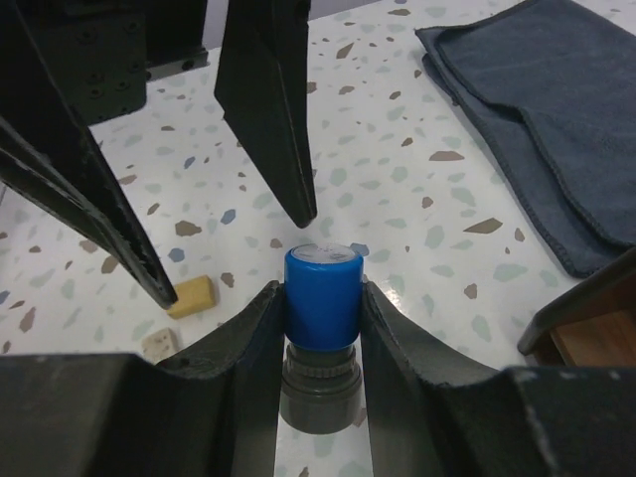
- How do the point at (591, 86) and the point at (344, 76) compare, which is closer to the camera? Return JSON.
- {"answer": "point at (591, 86)"}
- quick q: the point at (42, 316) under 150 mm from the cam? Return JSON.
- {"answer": false}
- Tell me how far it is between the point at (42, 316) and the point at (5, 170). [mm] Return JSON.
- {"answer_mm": 225}
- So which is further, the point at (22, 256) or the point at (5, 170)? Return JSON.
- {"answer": "point at (22, 256)"}
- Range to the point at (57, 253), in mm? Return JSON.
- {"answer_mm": 335}
